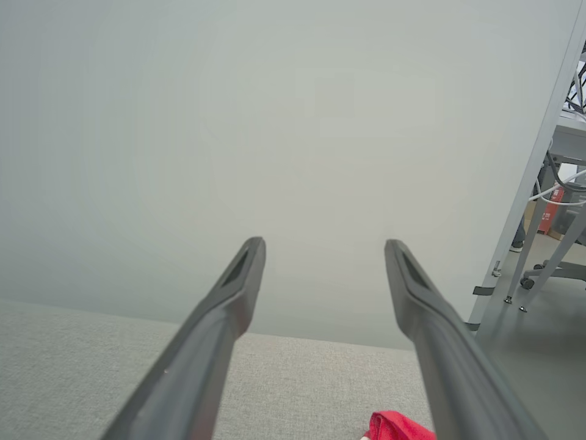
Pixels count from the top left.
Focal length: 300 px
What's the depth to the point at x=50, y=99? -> 57.3 cm
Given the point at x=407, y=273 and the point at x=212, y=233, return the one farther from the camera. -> The point at x=212, y=233
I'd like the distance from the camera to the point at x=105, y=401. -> 30.1 cm
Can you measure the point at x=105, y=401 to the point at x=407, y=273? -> 34.7 cm
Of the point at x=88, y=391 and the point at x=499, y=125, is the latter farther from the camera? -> Yes
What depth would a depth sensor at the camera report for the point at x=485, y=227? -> 58.3 cm
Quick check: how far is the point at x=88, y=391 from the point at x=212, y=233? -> 35.2 cm
